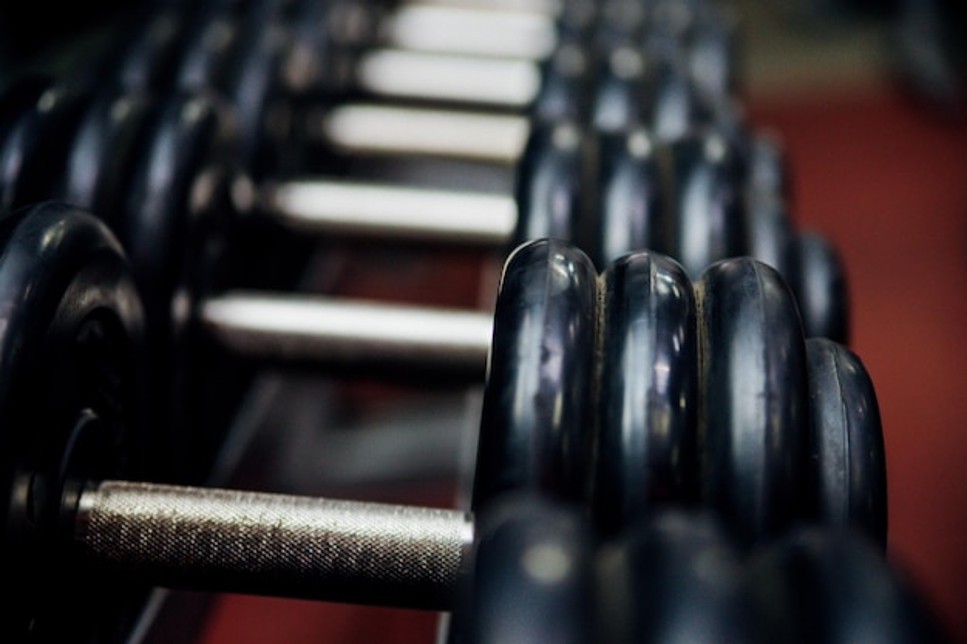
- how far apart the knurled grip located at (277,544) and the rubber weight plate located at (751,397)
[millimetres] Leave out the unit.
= 159
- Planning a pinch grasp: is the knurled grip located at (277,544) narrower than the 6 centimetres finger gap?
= yep
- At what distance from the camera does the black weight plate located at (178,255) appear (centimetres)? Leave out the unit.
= 58
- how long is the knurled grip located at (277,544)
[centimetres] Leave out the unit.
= 13
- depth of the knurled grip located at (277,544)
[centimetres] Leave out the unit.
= 46
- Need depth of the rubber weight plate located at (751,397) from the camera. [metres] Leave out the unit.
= 0.43
